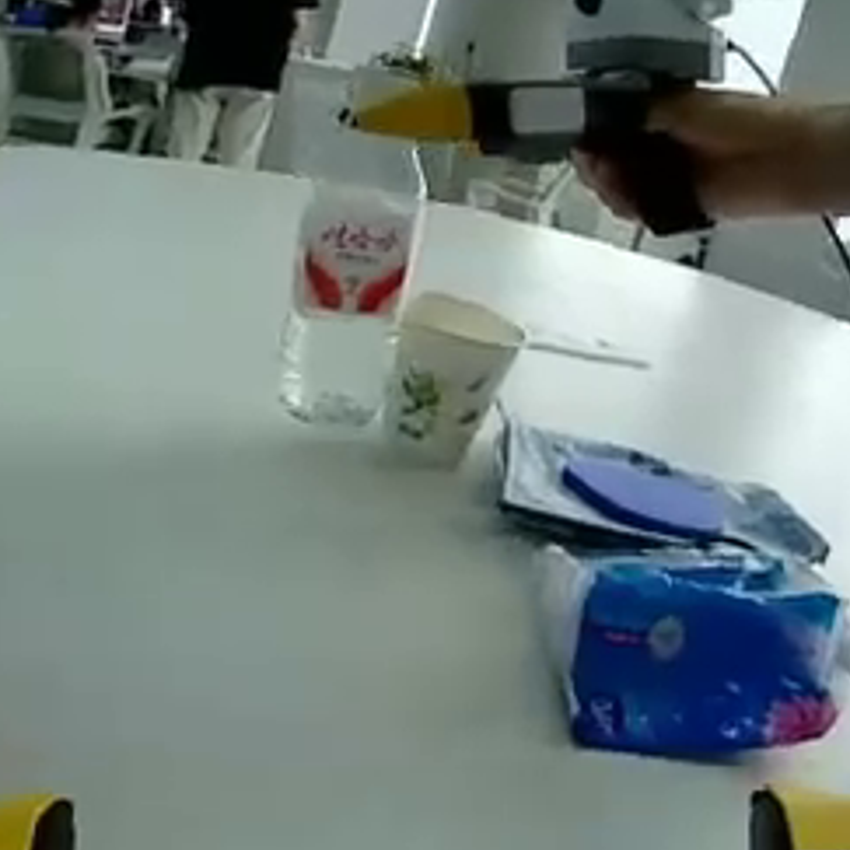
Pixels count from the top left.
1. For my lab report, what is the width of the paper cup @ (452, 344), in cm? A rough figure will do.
6 cm wide.
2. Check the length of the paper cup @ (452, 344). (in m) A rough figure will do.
About 0.10 m.
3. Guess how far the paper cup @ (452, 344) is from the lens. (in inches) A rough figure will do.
Somewhere near 15 in.
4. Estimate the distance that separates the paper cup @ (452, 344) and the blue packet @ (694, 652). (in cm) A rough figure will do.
About 19 cm apart.
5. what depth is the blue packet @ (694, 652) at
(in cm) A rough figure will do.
Close to 29 cm.
